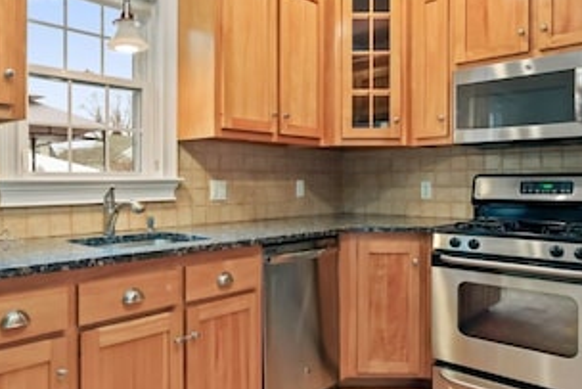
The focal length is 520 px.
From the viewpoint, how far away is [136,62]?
2729mm

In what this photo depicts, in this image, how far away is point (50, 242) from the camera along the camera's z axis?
208 cm

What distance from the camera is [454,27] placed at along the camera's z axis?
3.17 meters

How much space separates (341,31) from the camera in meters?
3.26

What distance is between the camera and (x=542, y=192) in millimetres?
3144

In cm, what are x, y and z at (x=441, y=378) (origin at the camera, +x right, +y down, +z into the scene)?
(77, 97, 294)

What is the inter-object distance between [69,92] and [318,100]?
1487 millimetres

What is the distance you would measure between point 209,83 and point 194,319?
47.3 inches

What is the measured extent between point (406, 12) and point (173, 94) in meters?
1.55

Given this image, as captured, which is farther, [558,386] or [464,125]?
[464,125]

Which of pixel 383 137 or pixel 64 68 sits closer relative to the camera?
pixel 64 68

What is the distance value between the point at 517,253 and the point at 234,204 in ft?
4.95

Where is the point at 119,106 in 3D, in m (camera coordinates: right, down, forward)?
(-0.91, -0.47, 2.65)

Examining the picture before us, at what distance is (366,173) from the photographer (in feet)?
12.9

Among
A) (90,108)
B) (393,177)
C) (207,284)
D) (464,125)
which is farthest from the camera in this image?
(393,177)

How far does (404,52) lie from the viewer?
3.30 metres

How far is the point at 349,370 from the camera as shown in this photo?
303 cm

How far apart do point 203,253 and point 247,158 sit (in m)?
1.23

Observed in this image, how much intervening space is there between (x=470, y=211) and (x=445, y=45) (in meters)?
1.04

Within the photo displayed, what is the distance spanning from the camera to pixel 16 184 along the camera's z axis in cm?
204

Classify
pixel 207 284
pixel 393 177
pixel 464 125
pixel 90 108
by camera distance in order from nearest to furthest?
pixel 207 284 < pixel 90 108 < pixel 464 125 < pixel 393 177

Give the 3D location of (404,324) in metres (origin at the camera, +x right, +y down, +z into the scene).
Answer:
(0.61, 0.73, 3.06)

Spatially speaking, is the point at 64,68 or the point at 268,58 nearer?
the point at 64,68
